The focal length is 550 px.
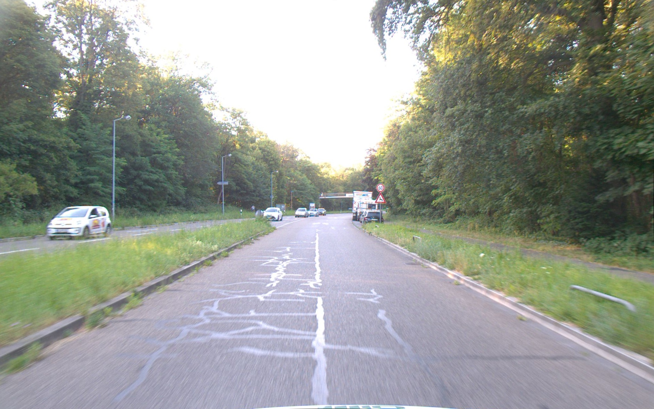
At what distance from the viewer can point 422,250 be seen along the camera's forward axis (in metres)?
16.2

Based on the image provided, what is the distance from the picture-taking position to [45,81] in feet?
120

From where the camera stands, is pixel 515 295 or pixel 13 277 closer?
pixel 13 277

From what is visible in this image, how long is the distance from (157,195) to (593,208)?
163 feet

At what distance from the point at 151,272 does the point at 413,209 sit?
48010 millimetres

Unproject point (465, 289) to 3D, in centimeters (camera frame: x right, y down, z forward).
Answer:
(261, 166, 1079)

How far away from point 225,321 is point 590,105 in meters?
13.1

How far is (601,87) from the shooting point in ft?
49.5

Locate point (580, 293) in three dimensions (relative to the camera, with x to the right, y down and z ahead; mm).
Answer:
(3246, 1151, 7207)

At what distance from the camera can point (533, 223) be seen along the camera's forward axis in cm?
2728

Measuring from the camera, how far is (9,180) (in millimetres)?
32879

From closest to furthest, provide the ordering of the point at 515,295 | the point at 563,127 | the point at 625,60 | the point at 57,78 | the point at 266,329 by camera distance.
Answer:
the point at 266,329 → the point at 515,295 → the point at 625,60 → the point at 563,127 → the point at 57,78

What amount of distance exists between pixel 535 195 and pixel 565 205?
3841 mm

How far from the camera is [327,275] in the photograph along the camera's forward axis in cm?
1274

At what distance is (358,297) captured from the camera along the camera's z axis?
9.71m

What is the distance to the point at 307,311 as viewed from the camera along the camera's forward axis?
27.2 feet

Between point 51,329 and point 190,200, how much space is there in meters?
65.4

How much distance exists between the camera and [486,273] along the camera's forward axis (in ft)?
37.7

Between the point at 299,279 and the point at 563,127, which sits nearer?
the point at 299,279

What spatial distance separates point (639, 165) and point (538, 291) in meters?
9.30

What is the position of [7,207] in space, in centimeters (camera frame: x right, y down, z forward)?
(-1923, 37, 3256)

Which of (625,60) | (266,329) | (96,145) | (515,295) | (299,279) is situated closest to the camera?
(266,329)

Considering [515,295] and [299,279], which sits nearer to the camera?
[515,295]
